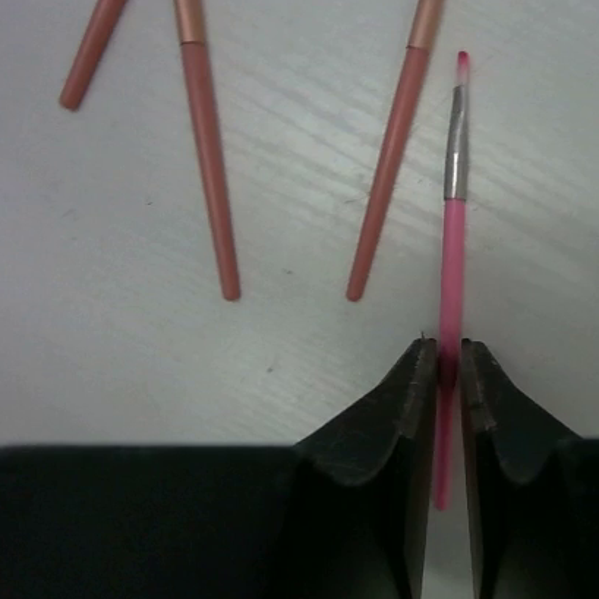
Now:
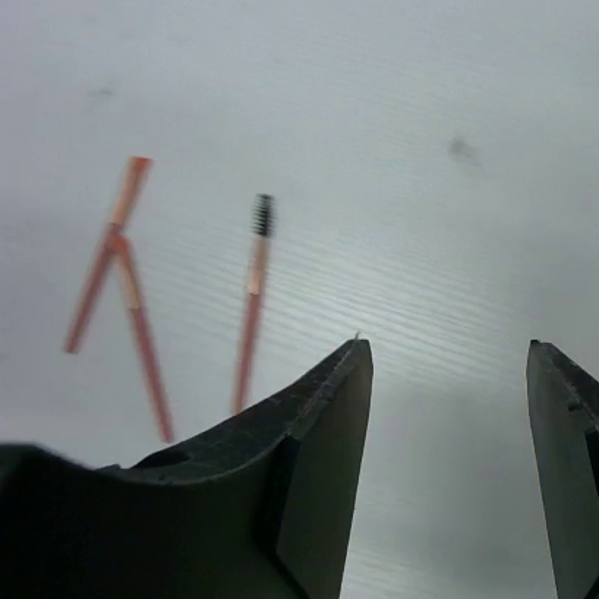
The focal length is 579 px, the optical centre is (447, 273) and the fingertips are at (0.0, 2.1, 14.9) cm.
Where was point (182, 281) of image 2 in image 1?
[281, 4]
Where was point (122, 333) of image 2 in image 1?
[168, 87]
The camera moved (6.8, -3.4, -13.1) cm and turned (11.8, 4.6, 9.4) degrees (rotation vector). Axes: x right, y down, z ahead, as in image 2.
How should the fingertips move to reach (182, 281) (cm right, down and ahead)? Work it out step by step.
Same point in image 1: (281, 4)
Lens distortion: small
With the camera's turn undone = (281, 4) rotated by (-11.8, -4.6, -9.4) degrees = (211, 165)
Disparity in y = 165 - 281 = -116 px
Pixels from centre = 165 - 273 = -108 px
Depth = (focal length * move down - pixels from centre * move ahead) / disparity = (579 * (-3.4) - (-108) * (-13.1)) / (-116) = (-1968.6 - 1414.8) / (-116) = -3383.4 / (-116) = 29.2 cm
Right of the camera = (x - centre x) * depth / focal length = (182 - 447) * 29.2 / 579 = -13.4 cm
Down from the camera = (y - centre y) * depth / focal length = (281 - 273) * 29.2 / 579 = 0.4 cm
From the fingertips = (right, down, depth) - fingertips = (-13.4, 0.4, 29.2) - (0.0, 2.1, 14.9) = (-13.4, -1.7, 14.3) cm
Is that point where the fingertips would close? no
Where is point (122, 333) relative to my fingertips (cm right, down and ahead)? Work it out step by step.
Same point in image 1: (168, 87)
Lens distortion: small
With the camera's turn undone = (168, 87) rotated by (-11.8, -4.6, -9.4) degrees = (102, 258)
Disparity in y = 258 - 333 = -75 px
Pixels from centre = 258 - 273 = -15 px
Depth = (focal length * move down - pixels from centre * move ahead) / disparity = (579 * (-3.4) - (-15) * (-13.1)) / (-75) = (-1968.6 - 196.5) / (-75) = -2165.1 / (-75) = 28.9 cm
Right of the camera ~ -16.4 cm
Down from the camera ~ 3.0 cm
From the fingertips = (right, down, depth) - fingertips = (-16.4, 3.0, 28.9) - (0.0, 2.1, 14.9) = (-16.4, 0.9, 14.0) cm
Is that point where the fingertips would close? no
